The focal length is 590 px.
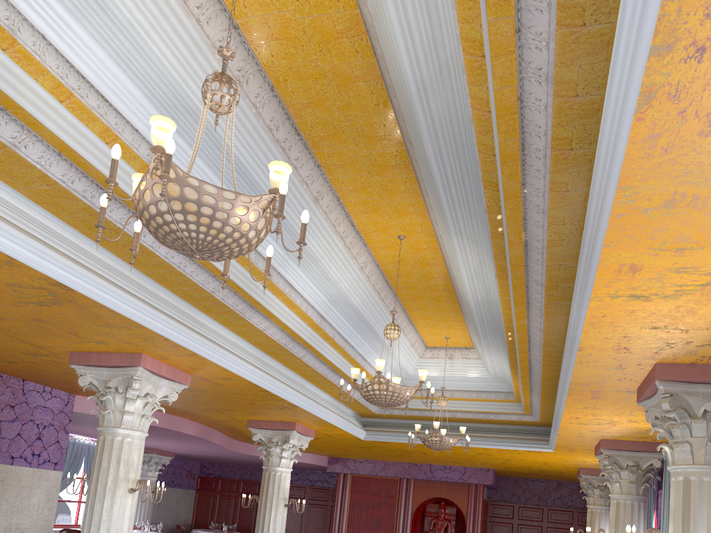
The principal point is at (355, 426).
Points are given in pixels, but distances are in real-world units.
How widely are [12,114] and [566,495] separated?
17.5 m

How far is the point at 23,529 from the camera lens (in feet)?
32.2

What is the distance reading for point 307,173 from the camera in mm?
5708

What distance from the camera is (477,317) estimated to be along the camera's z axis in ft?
26.8

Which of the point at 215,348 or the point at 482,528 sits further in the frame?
the point at 482,528

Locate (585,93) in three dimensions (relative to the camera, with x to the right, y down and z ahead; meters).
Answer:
(1.13, -1.64, 2.92)

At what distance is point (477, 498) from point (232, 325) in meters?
11.5

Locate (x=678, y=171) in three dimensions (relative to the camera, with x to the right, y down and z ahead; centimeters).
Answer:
(139, -110, 256)

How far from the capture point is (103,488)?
7.12 metres

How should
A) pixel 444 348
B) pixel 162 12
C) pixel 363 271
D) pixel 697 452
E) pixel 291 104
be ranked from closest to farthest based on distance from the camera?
pixel 162 12 < pixel 291 104 < pixel 697 452 < pixel 363 271 < pixel 444 348

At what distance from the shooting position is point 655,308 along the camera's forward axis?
410cm

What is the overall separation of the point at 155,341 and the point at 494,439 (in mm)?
7797

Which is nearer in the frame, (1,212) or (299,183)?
(1,212)

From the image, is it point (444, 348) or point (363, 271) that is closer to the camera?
point (363, 271)

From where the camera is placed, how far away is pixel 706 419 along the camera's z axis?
535 cm

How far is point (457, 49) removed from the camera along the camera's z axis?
341cm

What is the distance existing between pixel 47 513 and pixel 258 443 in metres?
6.59

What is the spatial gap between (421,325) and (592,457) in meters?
4.80

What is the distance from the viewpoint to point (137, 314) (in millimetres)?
5627

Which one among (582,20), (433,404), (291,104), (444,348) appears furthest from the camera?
(433,404)

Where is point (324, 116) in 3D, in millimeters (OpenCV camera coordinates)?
(-262, -2631, 5044)

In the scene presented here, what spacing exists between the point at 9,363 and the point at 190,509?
45.9 feet

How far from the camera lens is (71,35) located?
364cm
